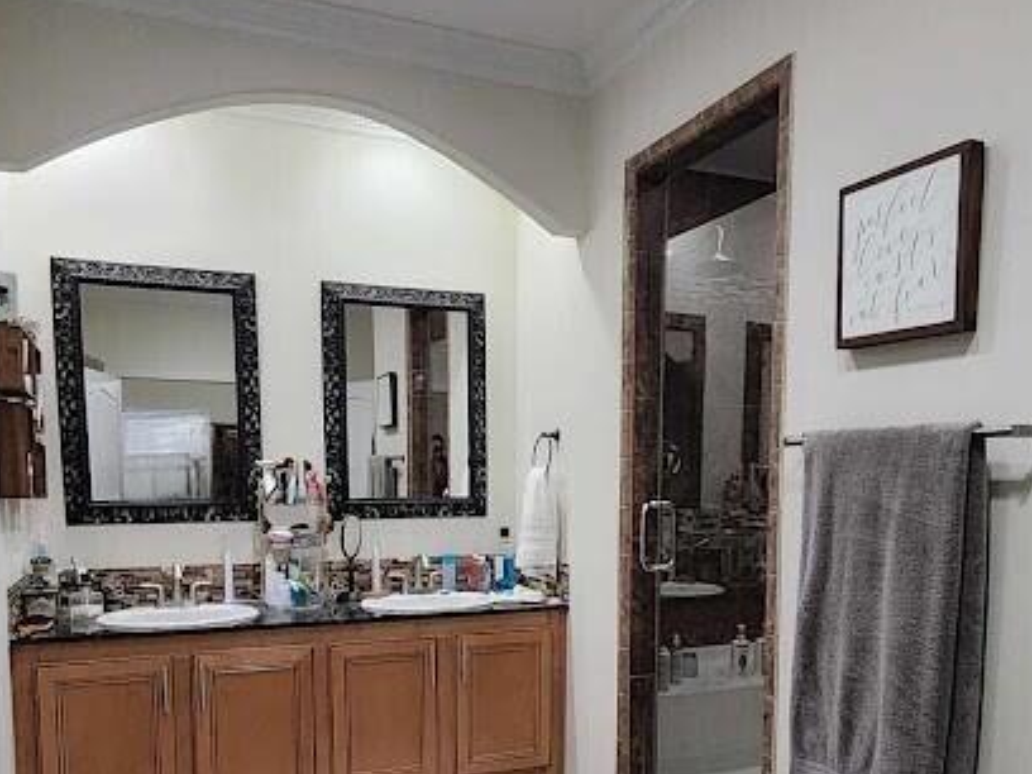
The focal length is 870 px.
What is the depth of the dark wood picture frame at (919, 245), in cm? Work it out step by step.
Opposite edges: (909, 161), (909, 343)
Physical span ≈ 33.8 cm
Span in the image = 343 - 161 = 182 px
Depth = focal length × physical span / span in the image = 870 × 33.8 / 182 = 161.6 cm
